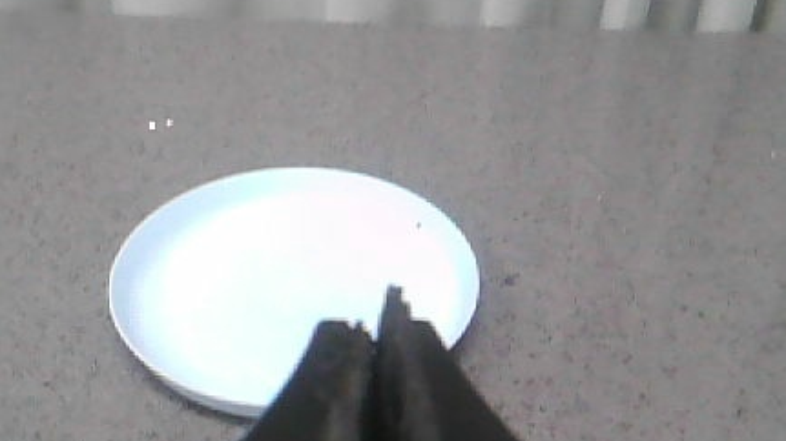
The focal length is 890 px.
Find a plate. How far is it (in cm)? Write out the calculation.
Location: (228, 274)
Edge pixels: (121, 337), (451, 221)
Span in pixels = sqrt((451 - 121)^2 + (337 - 221)^2) = 350 px
Real span ≈ 18.4 cm
Depth = focal length * real span / span in pixels = 890 * 18.4 / 350 = 46.8 cm
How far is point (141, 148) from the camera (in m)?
0.58
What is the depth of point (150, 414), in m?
0.40
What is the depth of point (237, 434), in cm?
39.6
